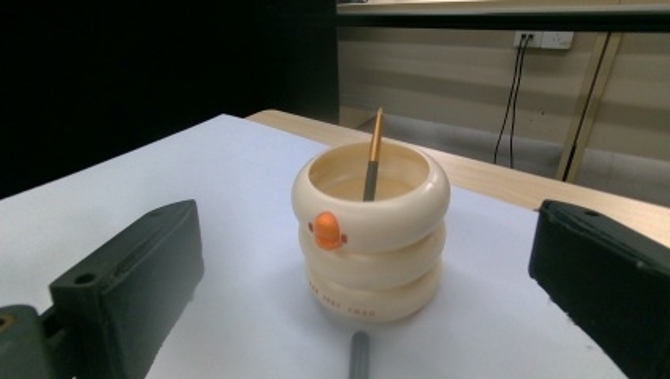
Which is closer to the camera if you compare the cup seen at <372, 232> and the spot at <647, 60>?
the cup seen at <372, 232>
Which is closer to the camera if you compare the thin stick seen at <375, 155> and the spot at <628, 95>?
the thin stick seen at <375, 155>
Which is closer to the camera if you compare the spot at <305, 89> and the spot at <190, 117>?
the spot at <190, 117>
Which is closer to the camera if you compare the spot at <144, 108> and the spot at <577, 120>?
the spot at <144, 108>
Checking: how far is the spot at <634, 280> from my camera right now (millimetres)? A rough figure will do.
62 millimetres
Kindly provide the distance between the spot at <305, 89> and the thin stick seen at <375, 155>. [millimetres] A rough figure will do.
1066 millimetres
